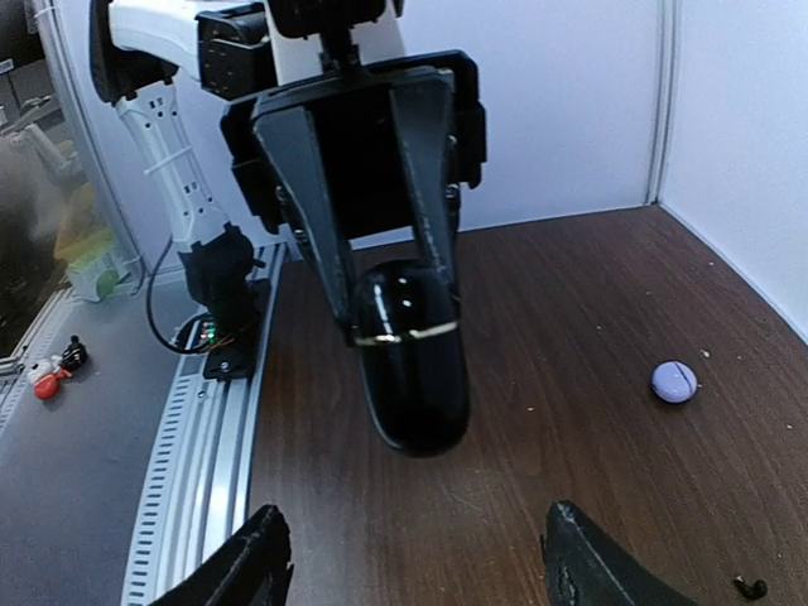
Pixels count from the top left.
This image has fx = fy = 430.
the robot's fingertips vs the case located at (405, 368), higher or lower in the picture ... lower
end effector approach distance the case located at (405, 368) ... 0.2 in
